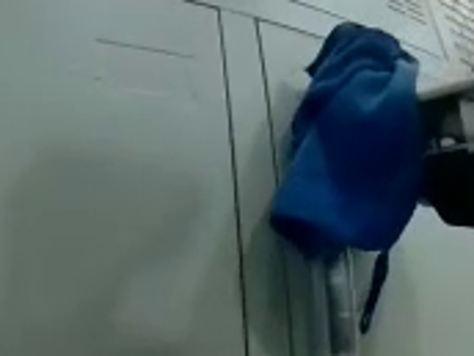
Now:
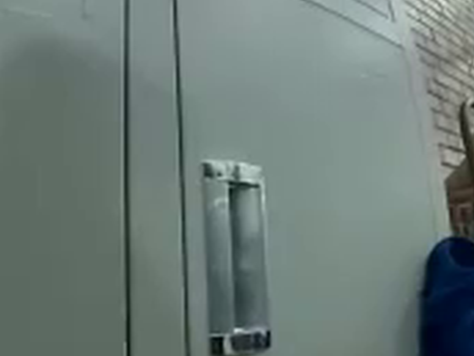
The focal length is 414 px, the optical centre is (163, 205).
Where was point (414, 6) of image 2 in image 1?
[456, 21]
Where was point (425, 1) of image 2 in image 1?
[466, 14]
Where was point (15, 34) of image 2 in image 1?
[138, 114]
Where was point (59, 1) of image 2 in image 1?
[170, 81]
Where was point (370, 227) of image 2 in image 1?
[437, 262]
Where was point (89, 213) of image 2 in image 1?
[211, 268]
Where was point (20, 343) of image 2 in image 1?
out of view
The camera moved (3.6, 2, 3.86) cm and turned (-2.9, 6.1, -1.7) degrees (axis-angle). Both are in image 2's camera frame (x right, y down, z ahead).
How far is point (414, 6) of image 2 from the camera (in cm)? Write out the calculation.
In image 1: (456, 21)
Lens distortion: too large to triangulate
Estimated depth ≈ 169.5 cm
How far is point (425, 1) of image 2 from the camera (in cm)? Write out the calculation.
In image 1: (466, 14)
Lens distortion: too large to triangulate
Estimated depth ≈ 176.1 cm
